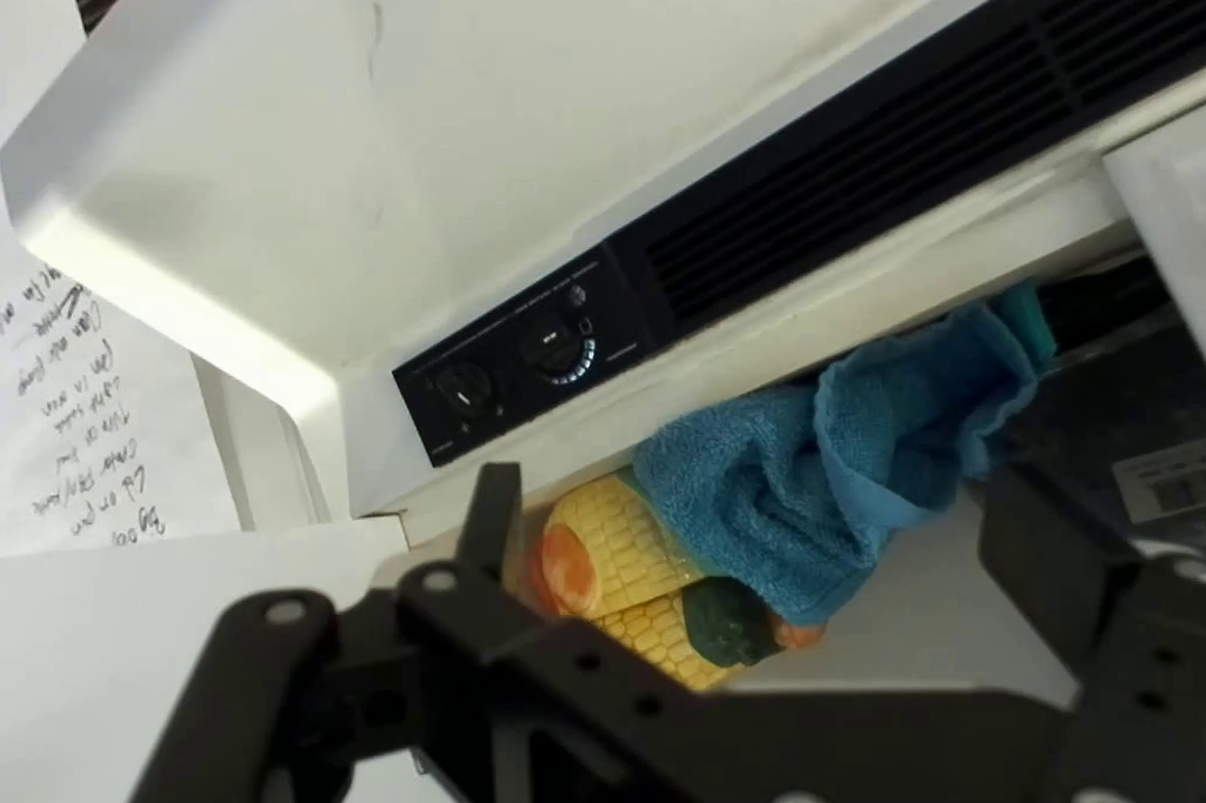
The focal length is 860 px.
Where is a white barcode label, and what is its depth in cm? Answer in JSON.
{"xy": [1194, 475], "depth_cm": 39.4}
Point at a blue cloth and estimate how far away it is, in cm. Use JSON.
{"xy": [812, 466], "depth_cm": 34.9}
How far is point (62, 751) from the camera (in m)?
0.270
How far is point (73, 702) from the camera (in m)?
0.278
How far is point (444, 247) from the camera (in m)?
0.358
